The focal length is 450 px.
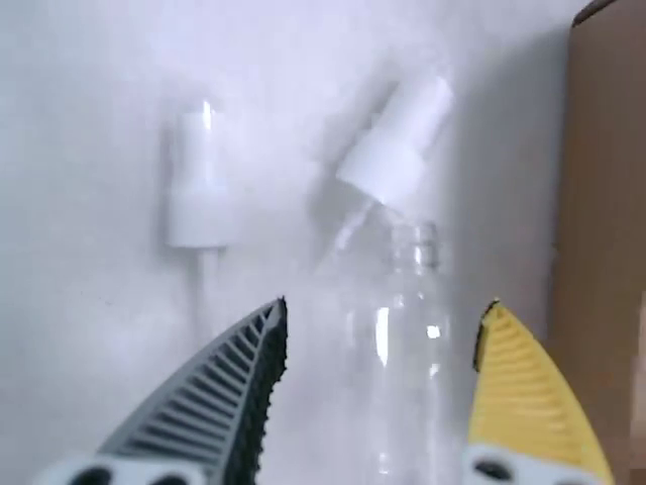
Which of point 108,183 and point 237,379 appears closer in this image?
point 237,379

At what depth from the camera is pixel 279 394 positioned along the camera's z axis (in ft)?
0.531

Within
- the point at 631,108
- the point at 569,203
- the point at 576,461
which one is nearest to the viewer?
the point at 576,461

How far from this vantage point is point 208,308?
0.522 feet

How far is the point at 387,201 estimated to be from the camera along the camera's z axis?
130 millimetres

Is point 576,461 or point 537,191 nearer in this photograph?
point 576,461

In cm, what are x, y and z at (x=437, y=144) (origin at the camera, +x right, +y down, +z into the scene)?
(3.8, -3.2, 14.9)

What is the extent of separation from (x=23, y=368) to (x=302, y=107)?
13.6 cm

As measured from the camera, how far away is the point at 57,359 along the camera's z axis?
16.3 centimetres

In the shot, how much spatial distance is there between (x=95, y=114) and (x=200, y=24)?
0.046 metres

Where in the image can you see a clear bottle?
[404, 354]

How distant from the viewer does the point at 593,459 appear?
80mm

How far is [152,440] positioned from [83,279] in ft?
0.316

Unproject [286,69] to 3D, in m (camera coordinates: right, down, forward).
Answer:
(-0.012, -0.056, 0.147)

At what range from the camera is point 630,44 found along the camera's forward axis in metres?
0.109

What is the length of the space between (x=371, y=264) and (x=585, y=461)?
0.087 meters

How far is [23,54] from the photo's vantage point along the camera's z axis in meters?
0.150

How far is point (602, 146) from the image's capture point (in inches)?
4.88
